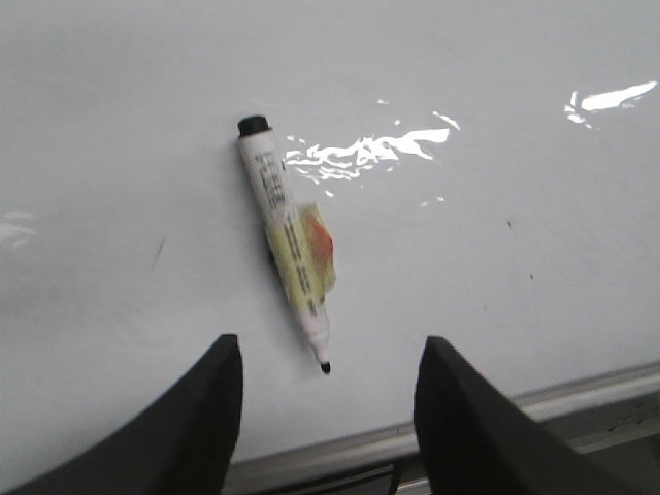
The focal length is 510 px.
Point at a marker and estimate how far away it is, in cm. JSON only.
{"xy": [299, 239], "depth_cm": 22.2}
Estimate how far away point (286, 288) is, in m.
0.232
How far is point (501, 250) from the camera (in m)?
0.268
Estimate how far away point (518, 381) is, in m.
0.290
